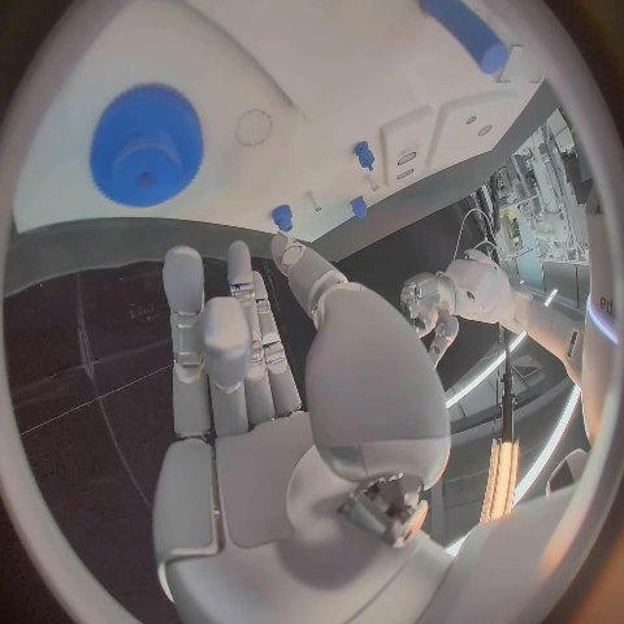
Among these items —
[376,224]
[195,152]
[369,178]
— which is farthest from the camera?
[376,224]

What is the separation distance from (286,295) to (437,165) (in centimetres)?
82.6

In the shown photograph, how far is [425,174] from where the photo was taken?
0.211 m

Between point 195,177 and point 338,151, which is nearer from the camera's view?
point 195,177

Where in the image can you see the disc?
[147, 143]

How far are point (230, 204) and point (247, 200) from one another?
0.054 ft

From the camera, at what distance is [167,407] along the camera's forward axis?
1.502 feet

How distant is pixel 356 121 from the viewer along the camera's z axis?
10.0 centimetres

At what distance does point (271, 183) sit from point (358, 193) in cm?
13.8

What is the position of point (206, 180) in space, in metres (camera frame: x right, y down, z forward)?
(-0.072, -0.076, 0.101)

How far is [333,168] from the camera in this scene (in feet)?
0.497

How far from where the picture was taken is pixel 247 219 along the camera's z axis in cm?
17.8

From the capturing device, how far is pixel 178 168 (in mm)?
62

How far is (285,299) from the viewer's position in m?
0.948

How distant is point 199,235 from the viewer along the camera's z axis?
16.1 cm

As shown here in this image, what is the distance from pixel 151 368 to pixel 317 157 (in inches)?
26.86

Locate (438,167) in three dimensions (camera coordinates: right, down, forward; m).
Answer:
(0.204, -0.178, 0.187)

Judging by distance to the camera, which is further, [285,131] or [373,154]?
[373,154]
